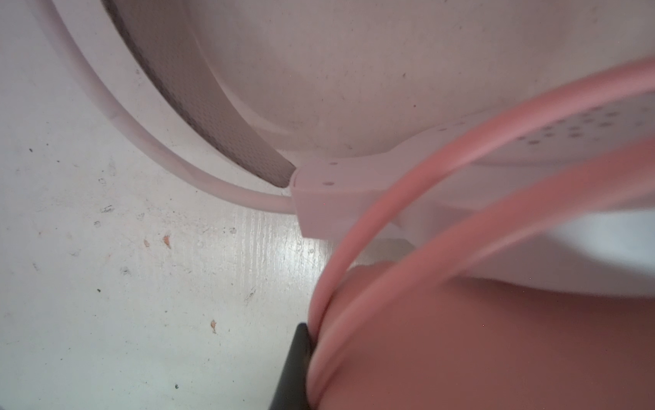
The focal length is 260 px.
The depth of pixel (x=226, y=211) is 14.3 cm.
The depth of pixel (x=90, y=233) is 14.3 cm.
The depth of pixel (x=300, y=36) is 11.4 cm.
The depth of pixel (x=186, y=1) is 10.6 cm.
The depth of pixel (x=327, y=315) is 8.4 cm.
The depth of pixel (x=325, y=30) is 11.4 cm.
